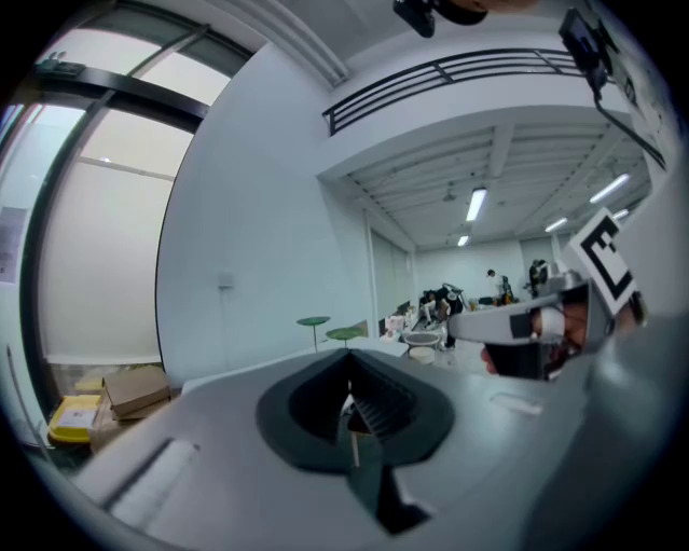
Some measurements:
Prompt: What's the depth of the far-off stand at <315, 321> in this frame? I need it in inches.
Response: 31

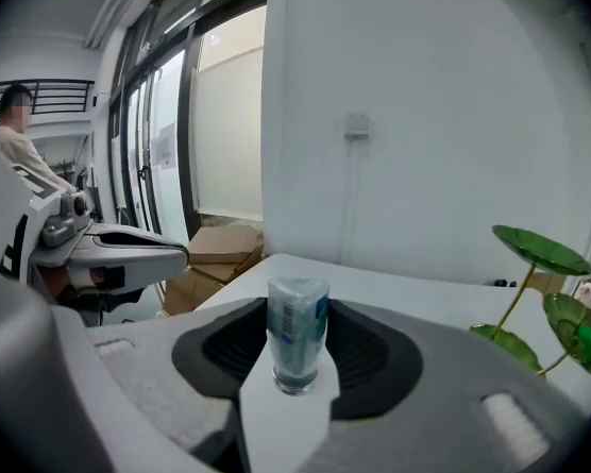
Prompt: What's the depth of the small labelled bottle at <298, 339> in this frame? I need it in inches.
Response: 4

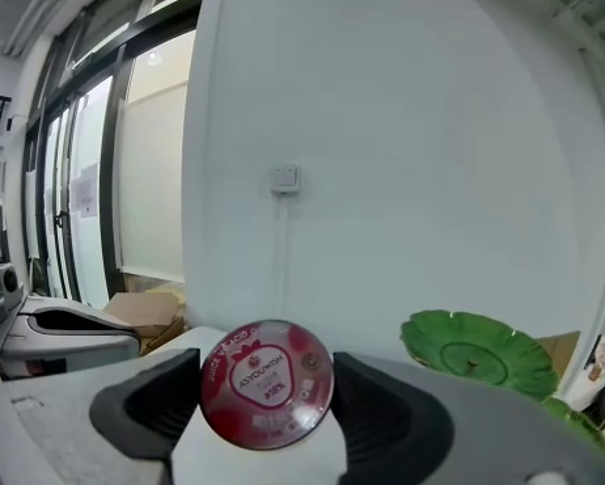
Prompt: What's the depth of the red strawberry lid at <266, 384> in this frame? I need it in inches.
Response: 3

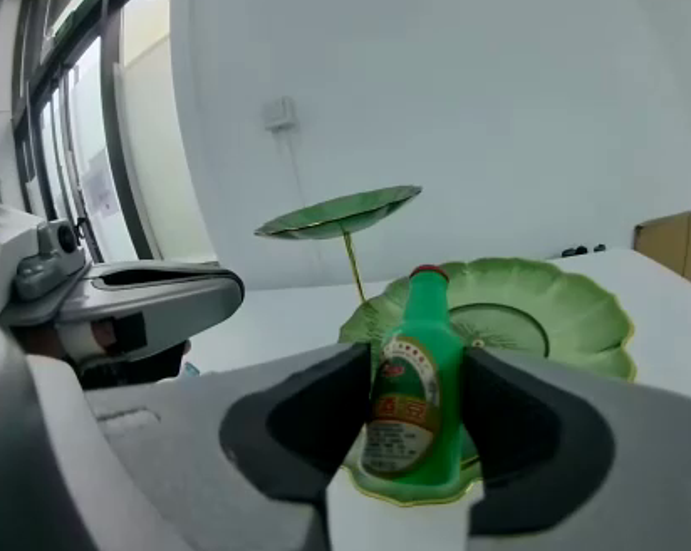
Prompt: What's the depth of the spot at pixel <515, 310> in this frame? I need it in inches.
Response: 7

